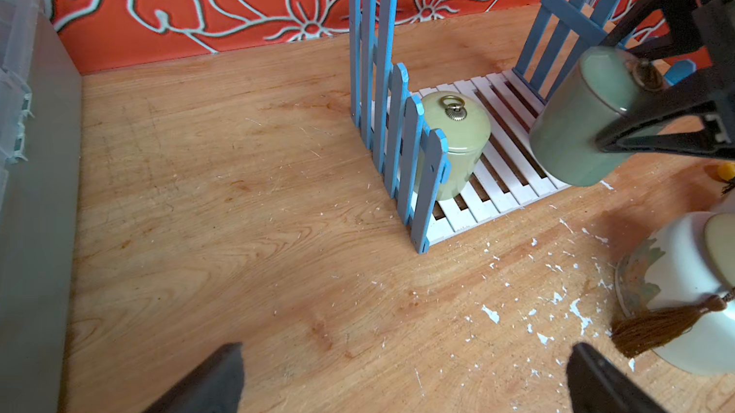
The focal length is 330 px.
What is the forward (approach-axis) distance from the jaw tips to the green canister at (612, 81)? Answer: Estimated 193mm.
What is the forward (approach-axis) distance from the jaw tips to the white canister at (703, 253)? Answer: Estimated 163mm.
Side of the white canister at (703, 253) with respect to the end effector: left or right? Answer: Confirmed: right.
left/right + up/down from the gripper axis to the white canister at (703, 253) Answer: The gripper should go 265mm to the right and 101mm down.
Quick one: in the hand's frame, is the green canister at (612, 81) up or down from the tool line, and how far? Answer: The up/down move of the end effector in its own frame that lines it up with the green canister at (612, 81) is 32mm up.
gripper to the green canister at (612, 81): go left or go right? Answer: Confirmed: right.
